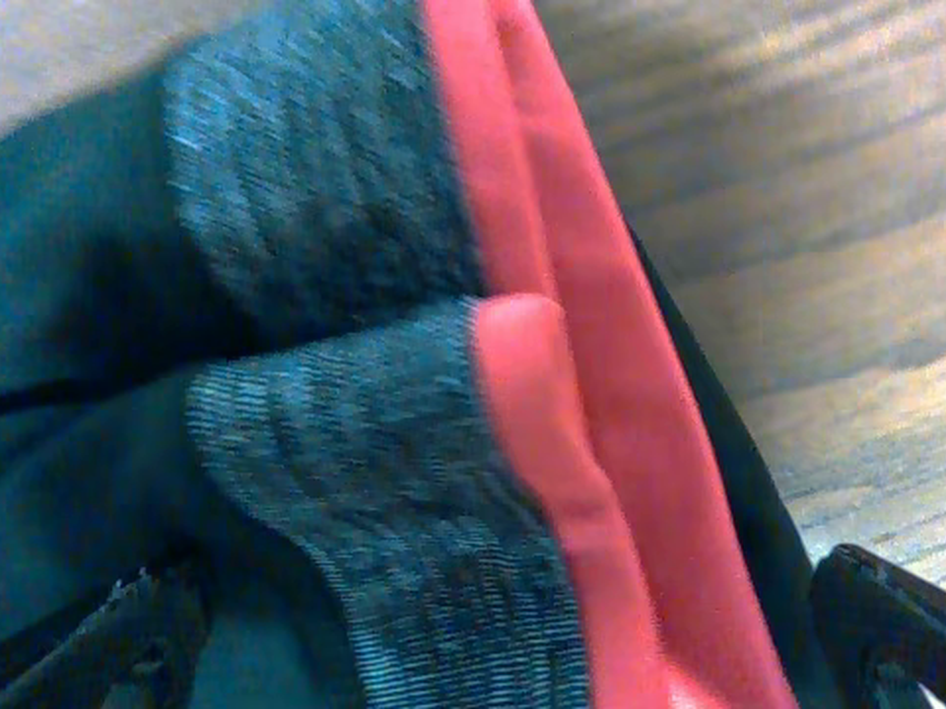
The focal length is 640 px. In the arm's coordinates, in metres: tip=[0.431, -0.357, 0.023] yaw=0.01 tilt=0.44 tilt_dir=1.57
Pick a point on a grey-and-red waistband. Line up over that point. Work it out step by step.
Grey-and-red waistband: pixel (373, 453)
Where the gripper would land: (510, 581)
Error right in the image ≈ -0.018 m
Error up in the image ≈ 0.021 m
Image right, in the arm's axes = (cos(yaw), sin(yaw)) = (cos(0.01), sin(0.01)) = (1.000, 0.010)
Image up, in the arm's axes = (-sin(yaw), cos(yaw)) = (-0.010, 1.000)
Move = error right × image right + error up × image up = -0.018 × (1.000, 0.010) + 0.021 × (-0.010, 1.000) = (-0.018, 0.021) m
Target = tip + move = (0.431, -0.357) + (-0.018, 0.021) = (0.413, -0.336) m
Distance to move = √((-0.018)² + 0.021²) = 0.028 m
Already lined up (within 0.02 m)? 0.028 ≥ 0.02, so no
